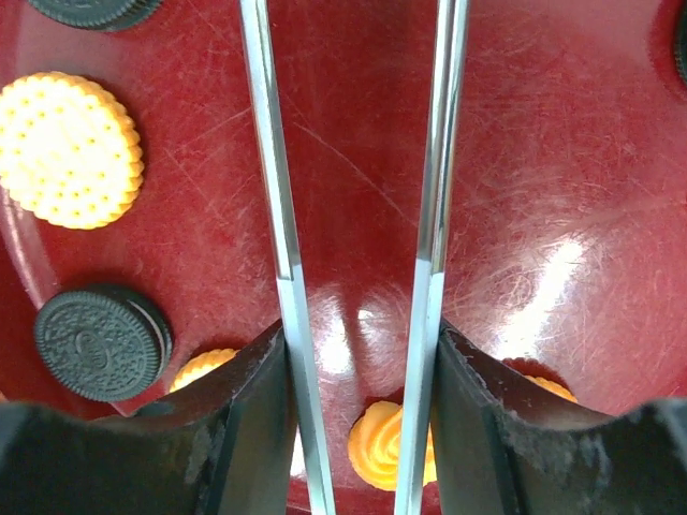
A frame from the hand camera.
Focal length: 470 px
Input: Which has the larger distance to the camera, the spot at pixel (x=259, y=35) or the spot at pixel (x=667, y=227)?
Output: The spot at pixel (x=667, y=227)
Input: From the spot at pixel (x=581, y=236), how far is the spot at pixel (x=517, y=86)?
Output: ~5.5 centimeters
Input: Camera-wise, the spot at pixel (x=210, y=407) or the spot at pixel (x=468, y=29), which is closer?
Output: The spot at pixel (x=210, y=407)
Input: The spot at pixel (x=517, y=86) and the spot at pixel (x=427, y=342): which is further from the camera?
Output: The spot at pixel (x=517, y=86)
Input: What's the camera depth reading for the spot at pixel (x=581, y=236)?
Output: ~15.3 centimeters
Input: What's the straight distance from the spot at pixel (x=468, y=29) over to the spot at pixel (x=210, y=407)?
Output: ~12.4 centimeters
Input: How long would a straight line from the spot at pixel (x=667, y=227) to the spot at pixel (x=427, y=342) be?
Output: ~9.8 centimeters
